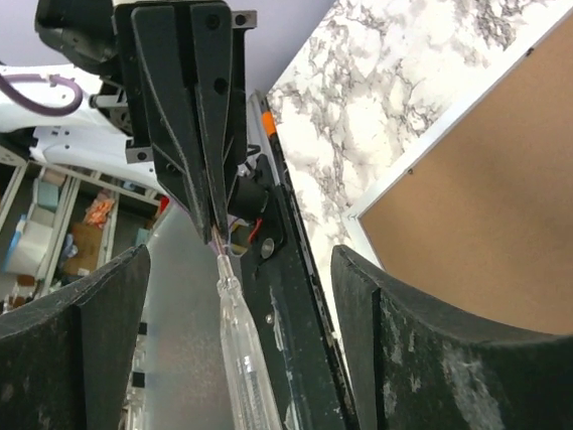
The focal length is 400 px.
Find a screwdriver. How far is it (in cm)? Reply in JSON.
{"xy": [256, 419], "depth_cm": 12.1}
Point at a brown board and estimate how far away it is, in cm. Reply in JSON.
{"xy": [473, 228], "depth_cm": 30.7}
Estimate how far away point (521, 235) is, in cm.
27.7
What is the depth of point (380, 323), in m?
0.09
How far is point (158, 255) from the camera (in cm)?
100.3
